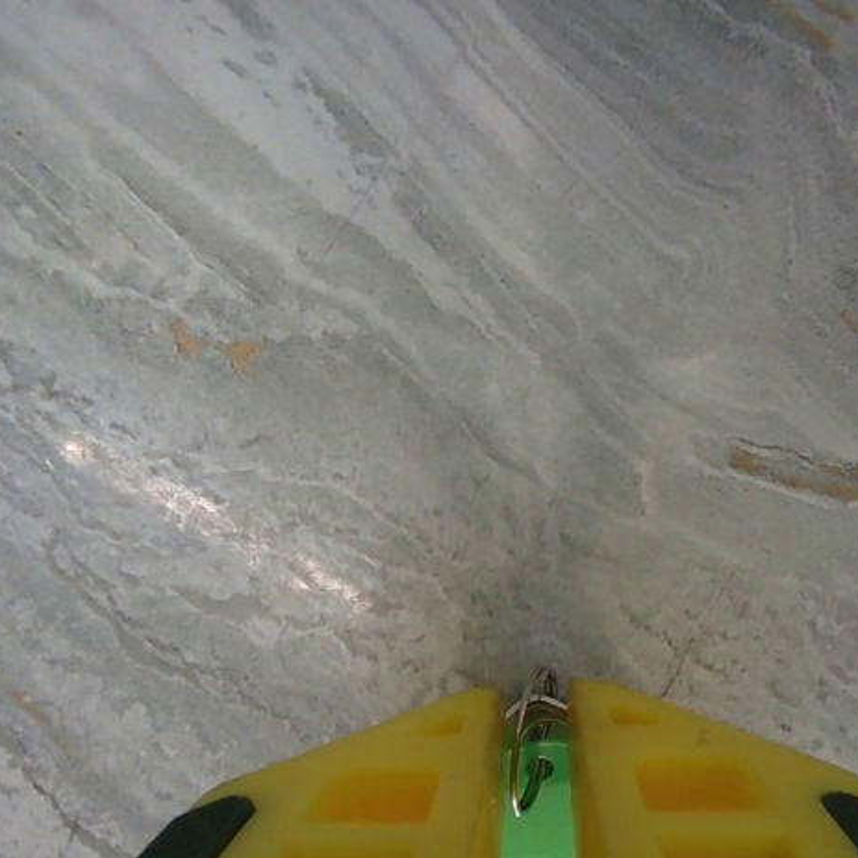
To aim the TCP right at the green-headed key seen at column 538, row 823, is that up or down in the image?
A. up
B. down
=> B
